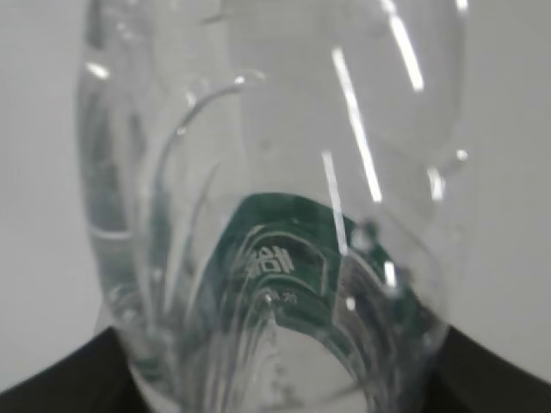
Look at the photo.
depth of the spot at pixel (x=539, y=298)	35.2cm
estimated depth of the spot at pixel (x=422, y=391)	7.3cm
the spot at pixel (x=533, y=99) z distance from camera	35.1cm
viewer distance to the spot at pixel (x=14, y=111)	38.2cm
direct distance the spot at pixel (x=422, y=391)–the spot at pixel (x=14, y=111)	41.8cm
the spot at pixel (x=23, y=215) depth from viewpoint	38.8cm
